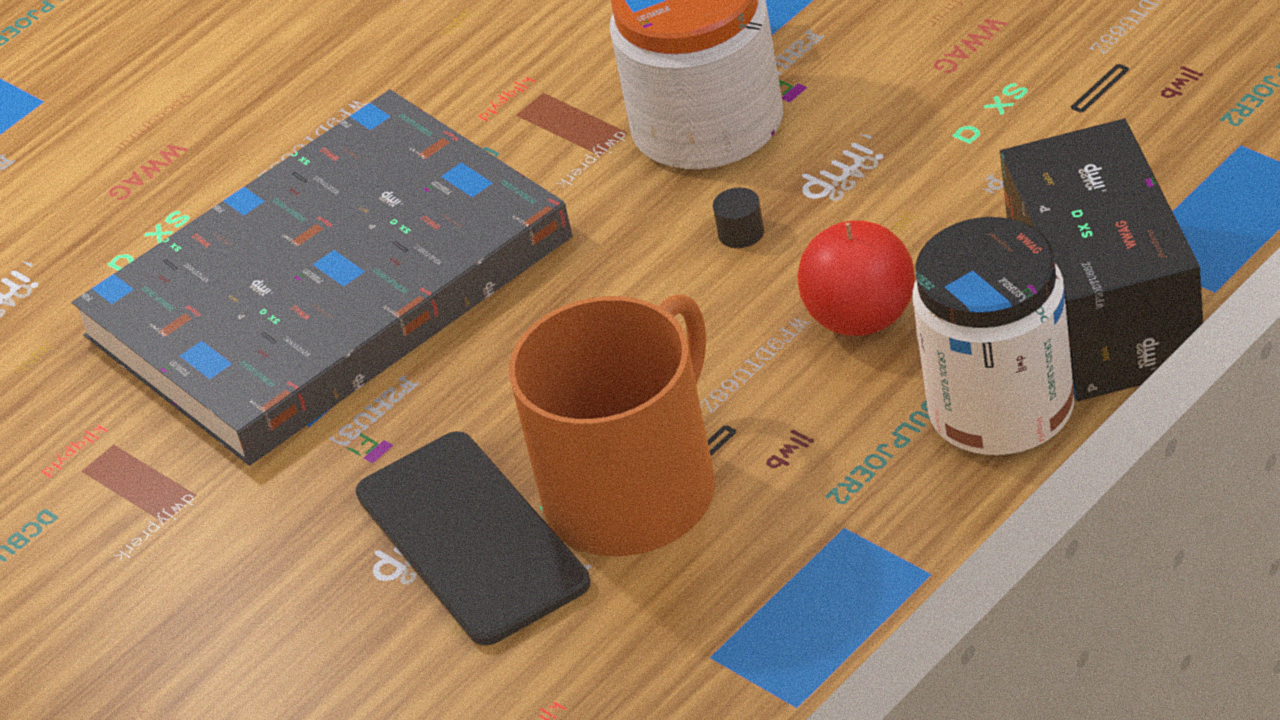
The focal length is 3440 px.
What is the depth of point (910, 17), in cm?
203.0
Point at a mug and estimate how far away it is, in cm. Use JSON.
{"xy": [628, 455], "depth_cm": 170.5}
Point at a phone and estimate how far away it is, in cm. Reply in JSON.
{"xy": [472, 538], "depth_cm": 176.8}
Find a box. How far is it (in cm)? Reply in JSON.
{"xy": [1108, 252], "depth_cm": 175.2}
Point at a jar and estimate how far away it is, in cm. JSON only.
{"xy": [993, 336], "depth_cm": 170.1}
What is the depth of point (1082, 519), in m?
1.15
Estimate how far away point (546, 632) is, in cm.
172.4
